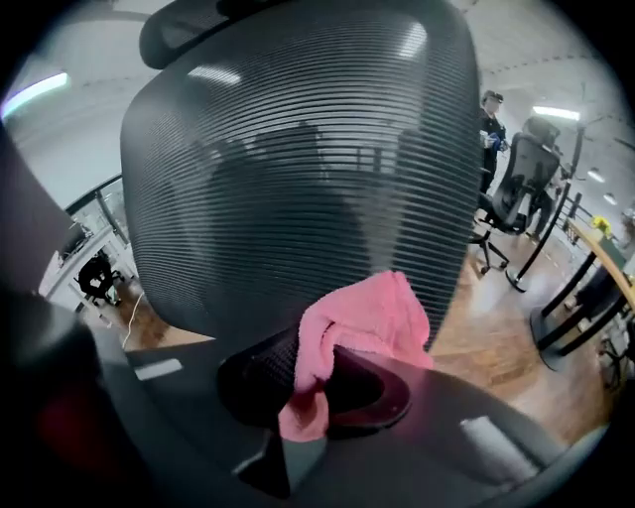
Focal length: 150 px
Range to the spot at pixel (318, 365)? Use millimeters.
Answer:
Approximately 78 mm.
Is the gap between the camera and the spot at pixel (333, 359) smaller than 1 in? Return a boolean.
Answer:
False
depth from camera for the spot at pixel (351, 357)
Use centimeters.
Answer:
Approximately 7.5 cm.
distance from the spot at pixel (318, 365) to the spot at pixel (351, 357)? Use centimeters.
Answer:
Approximately 2.1 cm.
